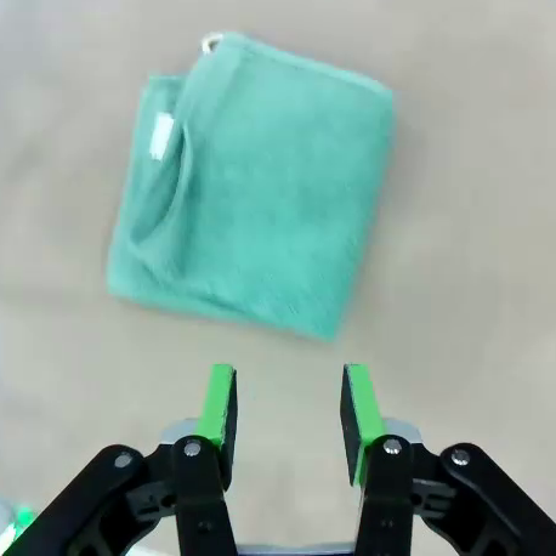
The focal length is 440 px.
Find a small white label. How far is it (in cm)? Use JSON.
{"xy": [163, 125], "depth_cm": 30.7}
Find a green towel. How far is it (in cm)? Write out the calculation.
Position in the image: (249, 198)
Edge pixels: (223, 316), (281, 51)
Size in the image = sqrt((281 - 223)**2 + (316 - 51)**2) = 271 px
Actual size ~ 19.4 cm
Depth = focal length * actual size / size in the image = 440 * 19.4 / 271 = 31.5 cm
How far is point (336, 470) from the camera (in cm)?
34.4
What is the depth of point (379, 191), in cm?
30.6
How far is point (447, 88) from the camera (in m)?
0.290
